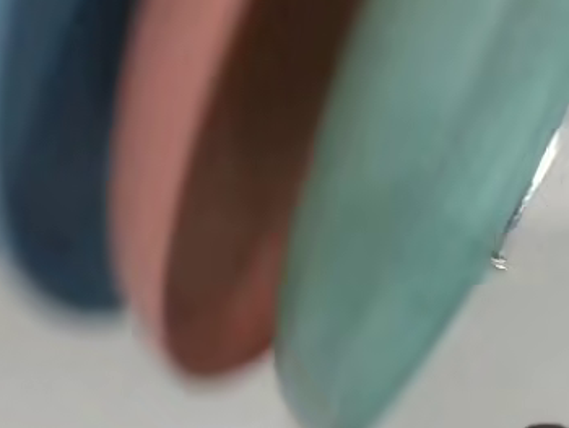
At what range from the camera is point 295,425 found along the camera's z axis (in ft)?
1.189

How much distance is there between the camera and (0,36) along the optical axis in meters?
0.187

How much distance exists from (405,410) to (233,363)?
94mm

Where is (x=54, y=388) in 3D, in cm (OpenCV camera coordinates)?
(-8.9, 6.8, 38.6)

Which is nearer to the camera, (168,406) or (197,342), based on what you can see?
(197,342)

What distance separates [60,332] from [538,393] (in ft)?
0.594

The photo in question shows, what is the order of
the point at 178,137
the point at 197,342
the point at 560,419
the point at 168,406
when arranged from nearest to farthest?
the point at 178,137
the point at 197,342
the point at 560,419
the point at 168,406

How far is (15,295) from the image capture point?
0.390m

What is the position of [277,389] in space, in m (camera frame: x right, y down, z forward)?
(-0.003, 0.065, 0.364)

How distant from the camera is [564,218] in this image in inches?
13.41

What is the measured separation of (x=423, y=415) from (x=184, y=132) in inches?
8.33

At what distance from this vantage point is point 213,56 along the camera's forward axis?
165 millimetres

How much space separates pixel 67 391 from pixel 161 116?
0.780 feet

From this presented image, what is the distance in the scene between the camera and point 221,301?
10.66 inches

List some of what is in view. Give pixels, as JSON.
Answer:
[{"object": "green plate", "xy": [451, 145]}, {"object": "salmon-pink plate", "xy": [239, 194]}]

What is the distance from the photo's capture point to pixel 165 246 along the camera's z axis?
18.0 cm

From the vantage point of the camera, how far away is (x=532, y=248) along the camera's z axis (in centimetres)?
34.3

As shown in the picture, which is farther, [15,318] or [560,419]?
[15,318]
